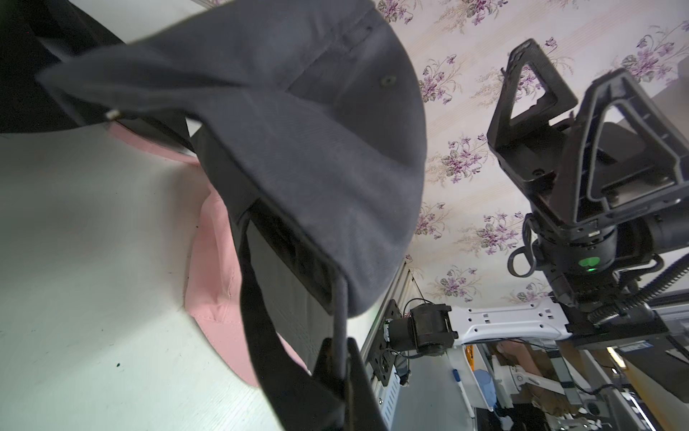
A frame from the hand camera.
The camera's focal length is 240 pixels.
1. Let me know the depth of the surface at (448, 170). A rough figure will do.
About 73 cm
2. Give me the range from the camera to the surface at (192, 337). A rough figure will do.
About 26 cm
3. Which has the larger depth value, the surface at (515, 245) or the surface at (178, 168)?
The surface at (515, 245)
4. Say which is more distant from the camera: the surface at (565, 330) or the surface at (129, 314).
The surface at (565, 330)
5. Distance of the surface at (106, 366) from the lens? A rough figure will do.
About 20 cm
